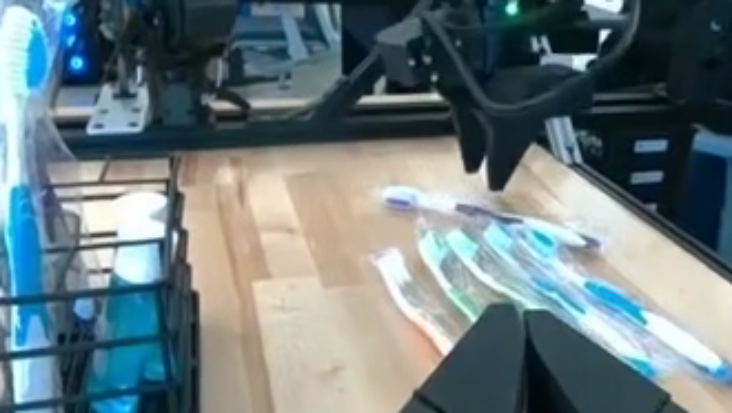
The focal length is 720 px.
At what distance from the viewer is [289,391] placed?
1.032 feet

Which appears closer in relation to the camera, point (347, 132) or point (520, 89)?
point (520, 89)

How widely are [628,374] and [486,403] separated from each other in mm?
18

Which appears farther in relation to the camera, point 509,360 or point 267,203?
point 267,203

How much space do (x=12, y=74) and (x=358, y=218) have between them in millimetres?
230

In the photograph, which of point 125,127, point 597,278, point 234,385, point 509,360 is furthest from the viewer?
point 125,127

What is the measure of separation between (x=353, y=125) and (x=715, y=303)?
0.314 m

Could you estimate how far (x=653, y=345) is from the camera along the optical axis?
342 mm

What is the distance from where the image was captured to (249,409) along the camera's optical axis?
12.01 inches

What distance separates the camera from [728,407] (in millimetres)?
304

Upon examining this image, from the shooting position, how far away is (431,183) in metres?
0.493

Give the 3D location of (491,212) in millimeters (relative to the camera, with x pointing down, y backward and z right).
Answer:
(4, -460, 82)

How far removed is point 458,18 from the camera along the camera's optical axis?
46.1cm

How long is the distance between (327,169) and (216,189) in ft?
0.256

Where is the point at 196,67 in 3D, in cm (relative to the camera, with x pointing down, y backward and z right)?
(-12.0, -64.3, -14.4)

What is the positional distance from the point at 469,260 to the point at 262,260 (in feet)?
0.376

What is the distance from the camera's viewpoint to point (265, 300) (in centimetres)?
37.2

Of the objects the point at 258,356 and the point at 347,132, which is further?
the point at 347,132

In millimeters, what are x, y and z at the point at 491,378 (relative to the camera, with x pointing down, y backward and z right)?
(19, -79, 14)

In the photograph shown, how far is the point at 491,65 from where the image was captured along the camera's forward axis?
0.458m

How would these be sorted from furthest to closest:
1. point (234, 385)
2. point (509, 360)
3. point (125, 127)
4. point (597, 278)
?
point (125, 127)
point (597, 278)
point (234, 385)
point (509, 360)

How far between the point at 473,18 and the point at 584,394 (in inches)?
16.09

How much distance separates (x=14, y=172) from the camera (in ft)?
0.836
